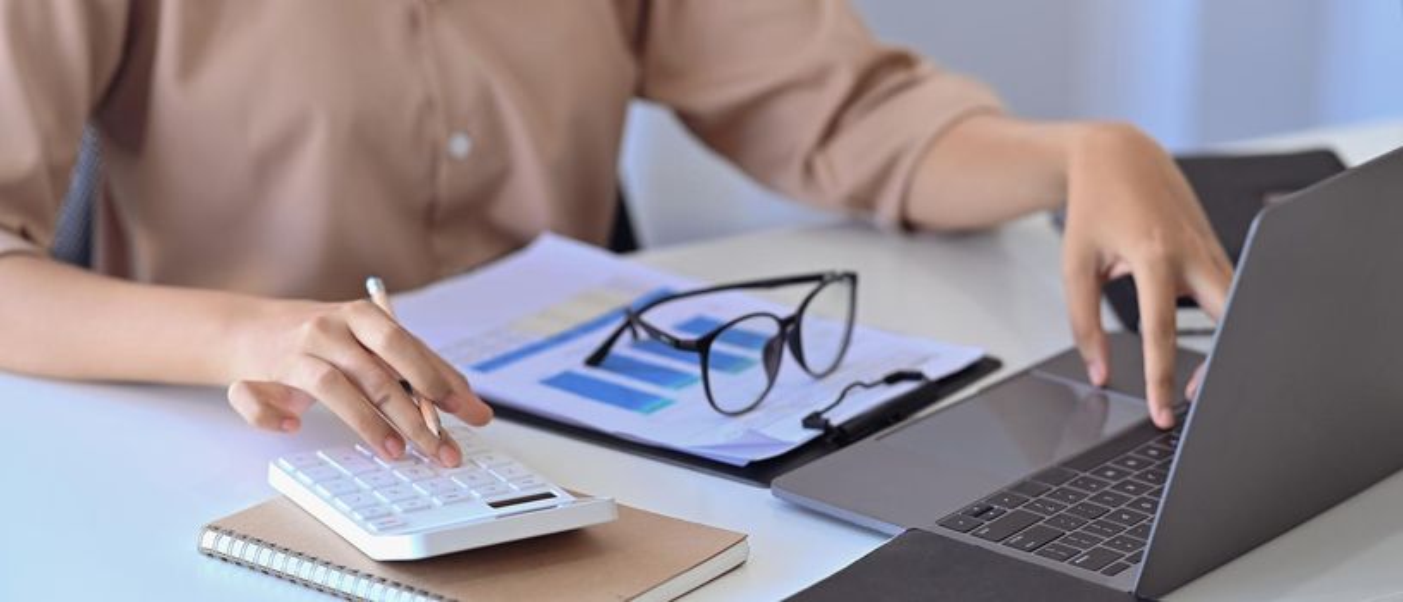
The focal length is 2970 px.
Operator: Of the white calculator and the printed document @ column 643, row 379, name the bigger one.
(A) the printed document (B) the white calculator
Robot: A
Operator: Give the true size of the black eyeglasses along its longest axis.
(A) 0.15 m (B) 0.06 m (C) 0.23 m (D) 0.10 m
Robot: A
